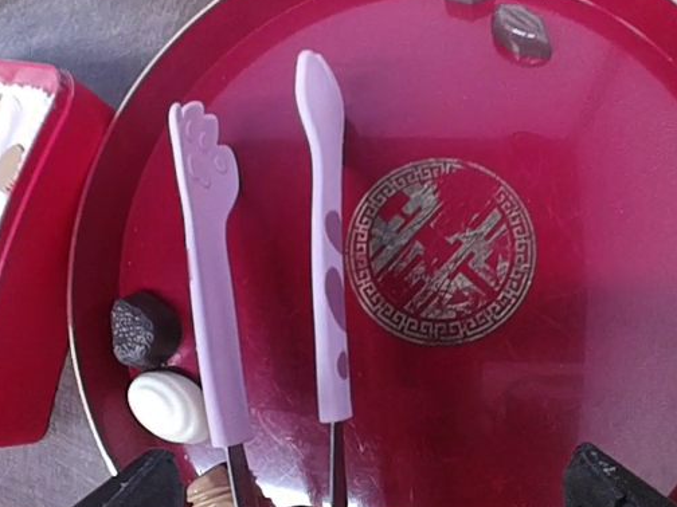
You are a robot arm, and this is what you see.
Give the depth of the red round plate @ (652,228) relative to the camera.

approx. 14.3 cm

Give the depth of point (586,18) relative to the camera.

approx. 16.7 cm

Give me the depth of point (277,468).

approx. 15.8 cm

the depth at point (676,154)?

approx. 14.6 cm

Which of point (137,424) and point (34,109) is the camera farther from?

point (34,109)

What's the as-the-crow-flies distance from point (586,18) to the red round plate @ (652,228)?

approx. 10.2 cm

